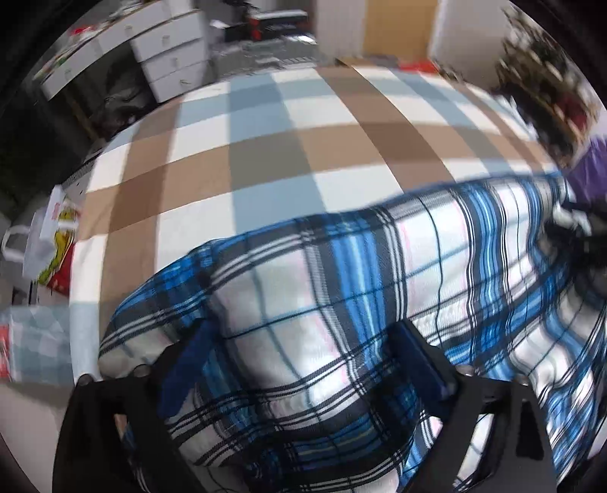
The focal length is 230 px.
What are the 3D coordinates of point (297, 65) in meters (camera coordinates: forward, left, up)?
(0.788, 0.032, 0.881)

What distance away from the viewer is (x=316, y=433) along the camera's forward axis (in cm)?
8.9

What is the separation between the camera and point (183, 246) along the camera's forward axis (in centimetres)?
13.5

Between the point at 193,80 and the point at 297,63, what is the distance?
1.846ft

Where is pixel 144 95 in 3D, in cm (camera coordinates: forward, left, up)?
(84.4, 91.3, 93.7)

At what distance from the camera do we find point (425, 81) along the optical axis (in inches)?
9.07

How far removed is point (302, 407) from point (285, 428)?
1.7 centimetres

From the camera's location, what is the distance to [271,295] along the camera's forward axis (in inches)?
3.52

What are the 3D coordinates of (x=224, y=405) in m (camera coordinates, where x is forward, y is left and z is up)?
(0.092, 0.038, -0.070)

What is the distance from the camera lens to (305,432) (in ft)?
0.295

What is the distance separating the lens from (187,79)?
0.838m

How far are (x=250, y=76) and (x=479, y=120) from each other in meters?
0.312

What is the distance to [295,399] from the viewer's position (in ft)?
0.295

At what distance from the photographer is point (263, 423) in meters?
0.092

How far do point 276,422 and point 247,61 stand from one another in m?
1.145

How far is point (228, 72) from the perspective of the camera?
74.2cm

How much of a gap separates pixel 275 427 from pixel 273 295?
0.067 m
